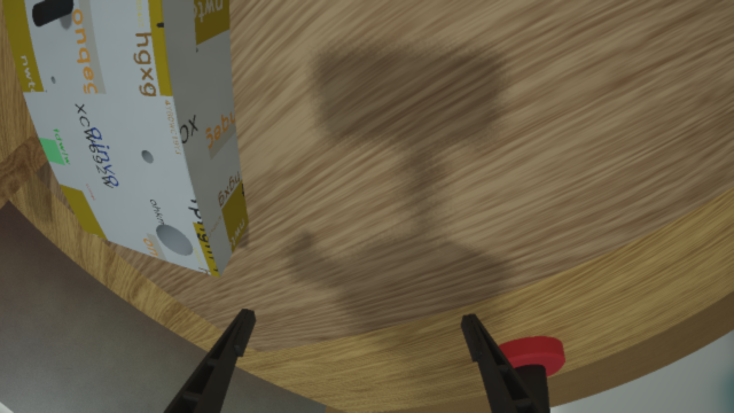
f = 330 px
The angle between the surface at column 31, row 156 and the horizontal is 90°.
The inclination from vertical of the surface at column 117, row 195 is 90°.
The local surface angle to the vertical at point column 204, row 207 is 1°.
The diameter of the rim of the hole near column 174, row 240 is 2.6 centimeters.
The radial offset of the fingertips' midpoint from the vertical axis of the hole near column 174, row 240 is 11.8 centimeters.
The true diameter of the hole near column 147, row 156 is 0.8 centimeters.
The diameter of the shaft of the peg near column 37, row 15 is 1.0 centimeters.
